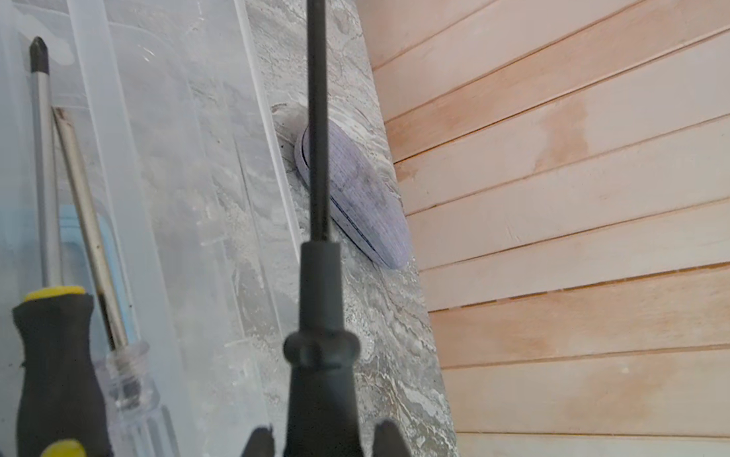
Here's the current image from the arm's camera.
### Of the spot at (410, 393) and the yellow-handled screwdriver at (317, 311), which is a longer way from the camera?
The spot at (410, 393).

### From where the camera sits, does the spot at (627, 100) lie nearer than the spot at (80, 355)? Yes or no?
No.

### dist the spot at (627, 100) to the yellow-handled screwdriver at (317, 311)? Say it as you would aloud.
Forty-eight centimetres.

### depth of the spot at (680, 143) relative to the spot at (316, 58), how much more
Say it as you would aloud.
Thirty-five centimetres.

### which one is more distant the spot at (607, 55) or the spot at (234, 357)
The spot at (607, 55).

